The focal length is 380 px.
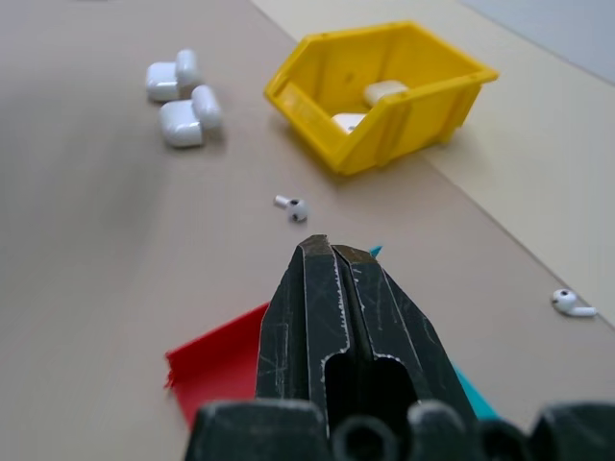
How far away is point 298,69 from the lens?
1.091 feet

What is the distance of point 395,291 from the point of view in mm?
70

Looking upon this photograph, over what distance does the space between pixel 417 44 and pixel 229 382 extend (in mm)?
342

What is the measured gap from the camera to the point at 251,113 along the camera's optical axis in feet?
1.17

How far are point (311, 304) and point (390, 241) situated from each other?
0.23m

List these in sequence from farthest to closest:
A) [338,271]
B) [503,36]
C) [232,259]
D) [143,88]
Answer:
[503,36], [143,88], [232,259], [338,271]

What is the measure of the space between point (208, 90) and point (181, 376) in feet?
0.81

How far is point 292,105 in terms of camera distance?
12.83 inches

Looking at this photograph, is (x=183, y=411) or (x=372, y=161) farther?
(x=372, y=161)

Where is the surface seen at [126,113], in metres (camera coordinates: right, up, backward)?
(-0.156, 0.102, -0.332)

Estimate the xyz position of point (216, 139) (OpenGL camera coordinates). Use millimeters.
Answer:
(-75, 78, -328)

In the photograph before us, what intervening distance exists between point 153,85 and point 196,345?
25.7cm

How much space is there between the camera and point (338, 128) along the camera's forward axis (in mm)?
299

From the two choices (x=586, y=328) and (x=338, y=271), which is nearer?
(x=338, y=271)

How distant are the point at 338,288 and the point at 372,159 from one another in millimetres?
270

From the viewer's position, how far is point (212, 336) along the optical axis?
0.649 ft

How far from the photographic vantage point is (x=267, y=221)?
28.4cm

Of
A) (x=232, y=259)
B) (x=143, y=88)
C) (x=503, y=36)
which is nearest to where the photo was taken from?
(x=232, y=259)

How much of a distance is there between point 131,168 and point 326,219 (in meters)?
0.16

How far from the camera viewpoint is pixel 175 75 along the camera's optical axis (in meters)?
0.35

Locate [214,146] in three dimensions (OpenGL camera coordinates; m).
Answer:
(-0.075, 0.071, -0.323)

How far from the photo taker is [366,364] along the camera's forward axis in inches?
2.29

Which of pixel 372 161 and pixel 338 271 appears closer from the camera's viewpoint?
pixel 338 271
